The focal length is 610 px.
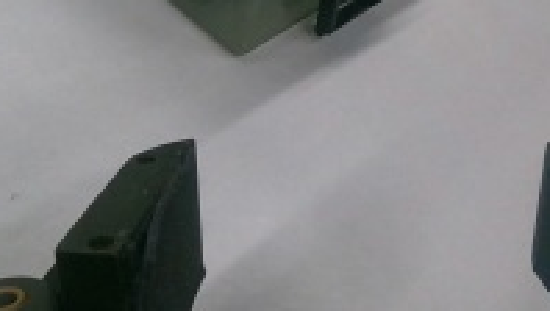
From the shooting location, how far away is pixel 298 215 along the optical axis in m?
0.141

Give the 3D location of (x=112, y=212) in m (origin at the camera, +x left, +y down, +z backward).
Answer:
(0.020, 0.007, -0.076)

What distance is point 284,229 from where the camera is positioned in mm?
139

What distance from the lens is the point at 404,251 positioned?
0.141 metres

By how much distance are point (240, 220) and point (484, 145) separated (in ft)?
0.239

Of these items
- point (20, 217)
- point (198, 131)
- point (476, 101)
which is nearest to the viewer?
point (20, 217)

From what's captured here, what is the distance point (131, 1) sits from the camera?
171 mm

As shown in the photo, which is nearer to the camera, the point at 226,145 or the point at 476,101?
the point at 226,145

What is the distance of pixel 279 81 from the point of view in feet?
0.538

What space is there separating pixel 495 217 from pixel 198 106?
8.1 centimetres

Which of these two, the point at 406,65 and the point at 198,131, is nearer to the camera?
the point at 198,131

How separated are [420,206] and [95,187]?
7.7cm

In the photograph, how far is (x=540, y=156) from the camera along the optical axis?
165 mm

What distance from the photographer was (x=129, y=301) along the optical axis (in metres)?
0.068

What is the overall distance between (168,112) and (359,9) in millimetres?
65

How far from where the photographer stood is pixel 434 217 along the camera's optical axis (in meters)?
0.148

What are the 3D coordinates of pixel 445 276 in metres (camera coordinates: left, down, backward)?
(-0.040, 0.028, -0.139)

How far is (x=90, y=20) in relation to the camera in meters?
0.165

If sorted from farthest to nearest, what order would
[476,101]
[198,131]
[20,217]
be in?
[476,101], [198,131], [20,217]

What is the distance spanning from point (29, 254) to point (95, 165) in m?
0.025

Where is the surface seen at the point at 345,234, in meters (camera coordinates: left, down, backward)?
(-0.017, 0.019, -0.141)
